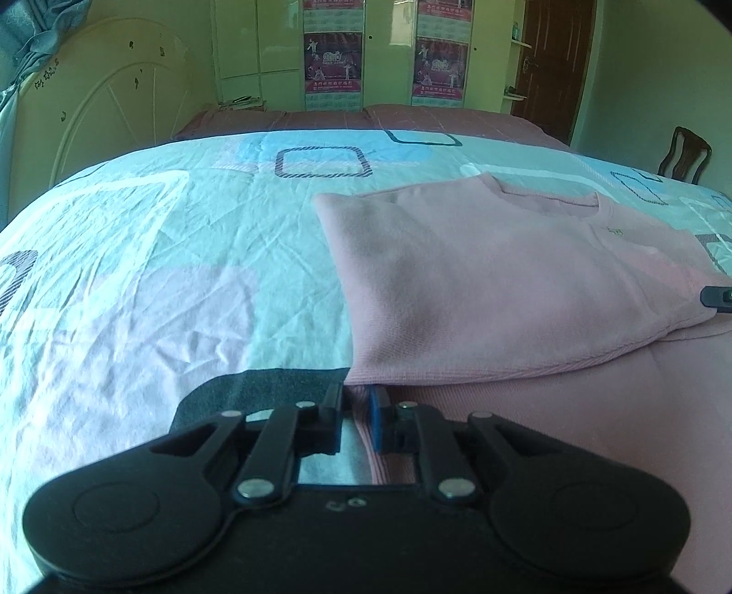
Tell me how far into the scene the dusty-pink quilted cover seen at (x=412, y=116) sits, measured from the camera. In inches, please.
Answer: 56.9 in.
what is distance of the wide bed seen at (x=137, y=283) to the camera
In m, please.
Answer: 0.207 m.
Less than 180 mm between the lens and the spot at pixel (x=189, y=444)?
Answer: Yes.
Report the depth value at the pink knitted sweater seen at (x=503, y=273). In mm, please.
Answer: 225 mm.
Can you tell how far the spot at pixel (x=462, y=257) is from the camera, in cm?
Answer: 23.7 cm.
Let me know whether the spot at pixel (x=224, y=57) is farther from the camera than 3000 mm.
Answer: No.
